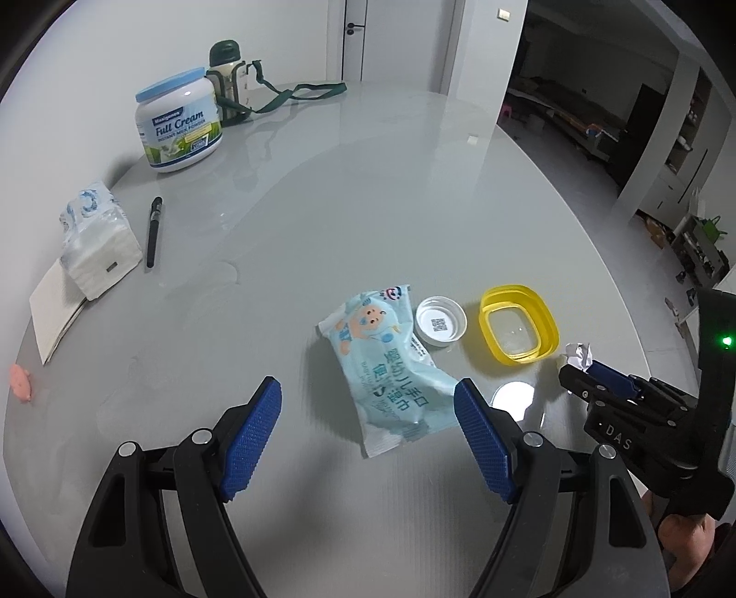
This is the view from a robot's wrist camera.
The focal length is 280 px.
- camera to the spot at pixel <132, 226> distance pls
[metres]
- 0.270 m
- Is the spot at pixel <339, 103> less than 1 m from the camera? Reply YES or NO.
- YES
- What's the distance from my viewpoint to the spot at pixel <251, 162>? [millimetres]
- 349 mm
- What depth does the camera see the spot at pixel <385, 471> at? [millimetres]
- 157 mm
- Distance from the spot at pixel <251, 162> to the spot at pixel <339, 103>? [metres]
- 0.336 m
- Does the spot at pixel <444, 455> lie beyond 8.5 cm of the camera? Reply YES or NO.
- YES
